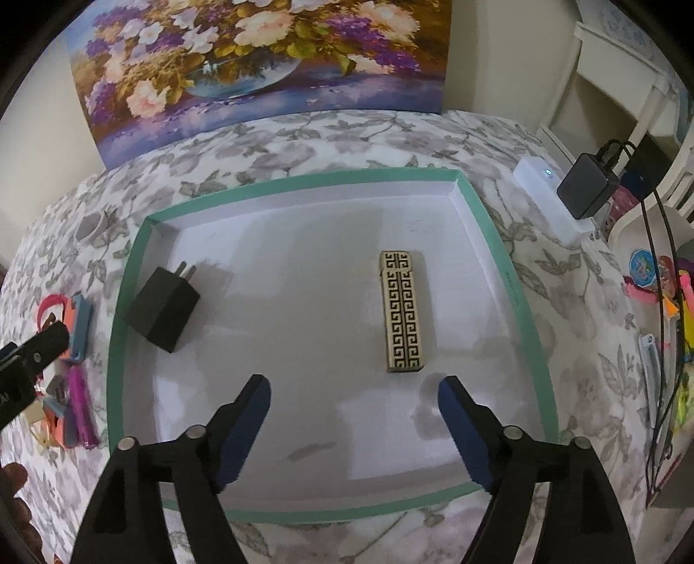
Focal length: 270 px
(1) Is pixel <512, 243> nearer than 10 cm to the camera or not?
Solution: no
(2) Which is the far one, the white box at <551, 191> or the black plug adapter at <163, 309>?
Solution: the white box
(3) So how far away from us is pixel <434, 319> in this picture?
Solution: approx. 17.5 cm
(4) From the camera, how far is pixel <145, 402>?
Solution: approx. 14.7 cm
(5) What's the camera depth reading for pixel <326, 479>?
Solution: approx. 13.5 cm
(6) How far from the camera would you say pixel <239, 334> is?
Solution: approx. 17.0 cm
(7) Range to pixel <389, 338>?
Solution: approx. 15.4 cm
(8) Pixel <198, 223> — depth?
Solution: approx. 20.7 cm
